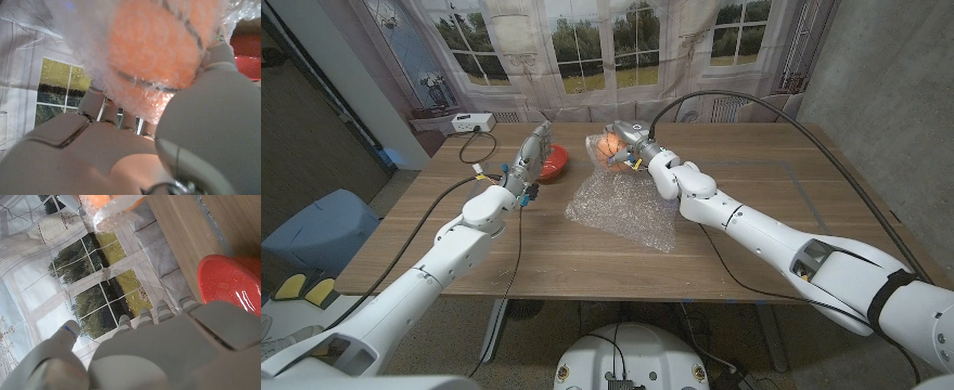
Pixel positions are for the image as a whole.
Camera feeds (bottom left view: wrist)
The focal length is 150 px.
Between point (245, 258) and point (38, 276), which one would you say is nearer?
point (245, 258)

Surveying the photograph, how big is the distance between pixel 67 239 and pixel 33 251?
0.442 feet

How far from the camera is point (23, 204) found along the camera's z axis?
2.157 ft

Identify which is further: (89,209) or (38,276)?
(38,276)

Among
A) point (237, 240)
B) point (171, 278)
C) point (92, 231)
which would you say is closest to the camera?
point (237, 240)

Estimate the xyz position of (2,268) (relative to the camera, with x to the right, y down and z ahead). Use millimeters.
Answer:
(-490, -85, 551)

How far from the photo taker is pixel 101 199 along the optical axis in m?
0.17

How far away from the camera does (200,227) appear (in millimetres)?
294

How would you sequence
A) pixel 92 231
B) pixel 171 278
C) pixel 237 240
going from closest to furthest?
1. pixel 237 240
2. pixel 171 278
3. pixel 92 231

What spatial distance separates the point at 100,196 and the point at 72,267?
385mm

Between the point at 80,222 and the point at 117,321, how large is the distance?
0.38m

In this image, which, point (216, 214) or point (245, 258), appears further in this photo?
point (216, 214)

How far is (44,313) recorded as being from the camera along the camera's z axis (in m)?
0.51

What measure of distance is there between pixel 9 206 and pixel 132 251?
0.64m

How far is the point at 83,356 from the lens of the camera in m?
0.47

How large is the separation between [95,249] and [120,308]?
21.7 cm

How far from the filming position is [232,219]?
0.21 metres

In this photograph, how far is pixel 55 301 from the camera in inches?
19.66

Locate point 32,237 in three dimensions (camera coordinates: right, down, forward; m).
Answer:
(-0.395, -0.204, 0.586)

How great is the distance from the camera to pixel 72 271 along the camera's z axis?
51.5 cm

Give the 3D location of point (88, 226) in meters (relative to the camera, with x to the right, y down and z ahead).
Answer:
(-0.161, -0.231, 0.561)

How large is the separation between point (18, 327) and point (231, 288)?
2.106 feet

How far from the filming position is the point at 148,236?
1.760 ft
